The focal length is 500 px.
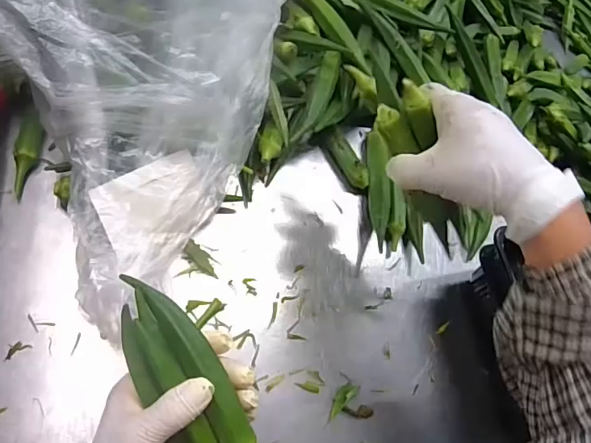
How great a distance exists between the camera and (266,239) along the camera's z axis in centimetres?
40.0

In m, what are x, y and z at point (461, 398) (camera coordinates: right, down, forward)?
(0.152, 0.151, 0.404)

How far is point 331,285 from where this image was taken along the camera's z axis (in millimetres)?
398

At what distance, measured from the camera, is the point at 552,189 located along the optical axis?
0.249 m

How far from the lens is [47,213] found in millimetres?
350

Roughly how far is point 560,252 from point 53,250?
342mm

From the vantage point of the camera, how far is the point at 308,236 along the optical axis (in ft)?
1.344

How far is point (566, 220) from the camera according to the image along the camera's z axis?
24.6 cm

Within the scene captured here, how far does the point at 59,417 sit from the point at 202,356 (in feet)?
0.394

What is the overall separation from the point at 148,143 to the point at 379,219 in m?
0.200

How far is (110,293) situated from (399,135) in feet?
0.713

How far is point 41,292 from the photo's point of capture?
1.054 ft

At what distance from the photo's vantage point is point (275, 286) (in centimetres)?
38.0

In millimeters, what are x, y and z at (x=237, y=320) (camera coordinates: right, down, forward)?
(-43, 73, 357)

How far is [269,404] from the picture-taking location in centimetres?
33.9

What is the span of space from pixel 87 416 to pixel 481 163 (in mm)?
297

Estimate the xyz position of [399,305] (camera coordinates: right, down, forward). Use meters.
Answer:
(0.089, 0.070, 0.413)
